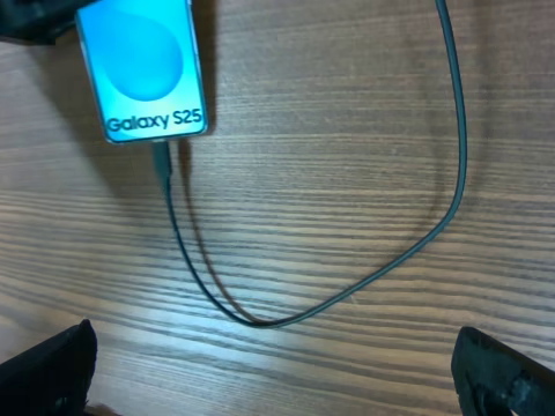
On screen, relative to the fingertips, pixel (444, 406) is lower.
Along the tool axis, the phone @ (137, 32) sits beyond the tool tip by 180 mm.
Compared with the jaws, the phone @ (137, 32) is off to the left.
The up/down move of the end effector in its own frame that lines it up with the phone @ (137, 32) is 74 mm up.
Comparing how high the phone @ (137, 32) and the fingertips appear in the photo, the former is higher.
